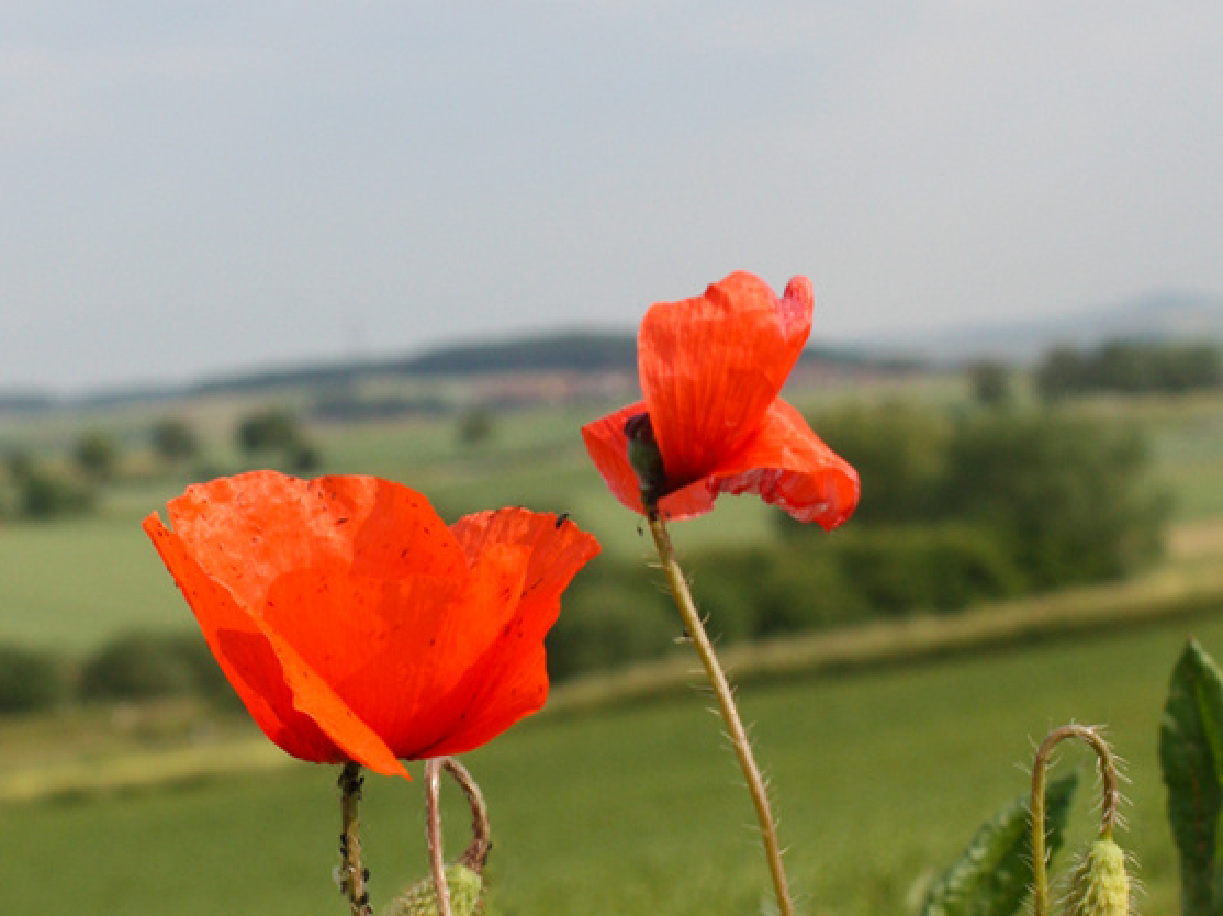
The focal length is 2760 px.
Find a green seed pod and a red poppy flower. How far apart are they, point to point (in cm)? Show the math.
Green seed pod: at (1096, 912), depth ~ 38.1 cm
Red poppy flower: at (369, 609), depth ~ 38.7 cm
Offset in the image plane ~ 10.9 cm
Depth offset = 38.7 - 38.1 = 0.6 cm
Total distance = sqrt(offset in the image plane**2 + depth offset**2) = sqrt(10.9**2 + 0.6**2) = 10.9 cm
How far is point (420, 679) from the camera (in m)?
0.387
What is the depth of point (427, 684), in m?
0.387
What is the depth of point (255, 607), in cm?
37.9
